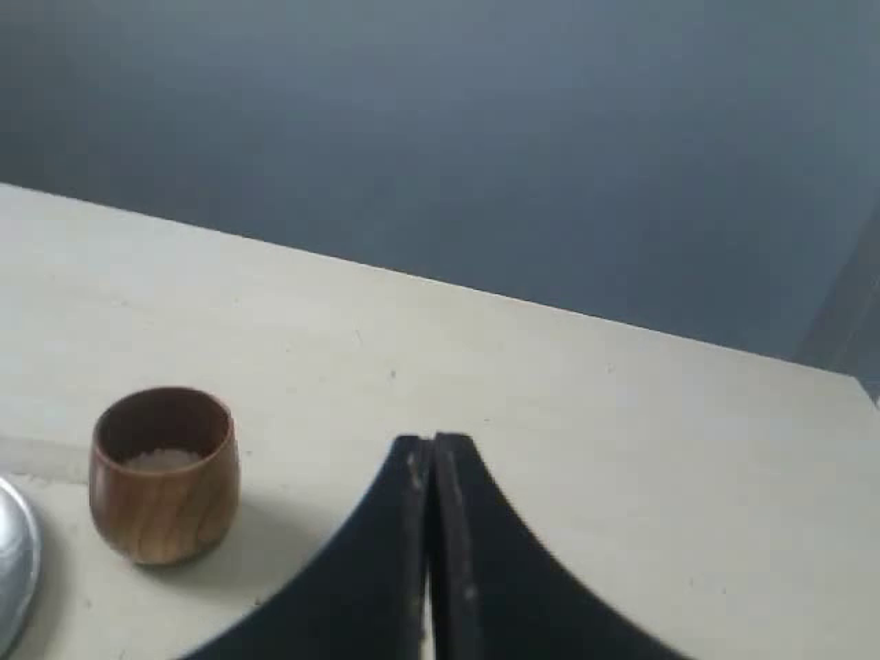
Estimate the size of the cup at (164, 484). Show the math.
Actual span ≈ 9.0 cm
Edge pixels: (164, 388), (164, 564)
Apparent span = 564 − 388 = 176 px
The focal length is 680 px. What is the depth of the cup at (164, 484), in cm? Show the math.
Distance from the camera = focal length × actual span ÷ apparent span = 680 × 9.0 ÷ 176 = 34.8 cm
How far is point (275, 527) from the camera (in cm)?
40.0
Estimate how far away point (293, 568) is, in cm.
37.7
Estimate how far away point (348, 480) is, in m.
0.442
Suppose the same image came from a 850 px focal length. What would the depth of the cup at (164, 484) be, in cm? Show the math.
Distance from the camera = focal length × actual span ÷ apparent span = 850 × 9.0 ÷ 176 = 43.5 cm
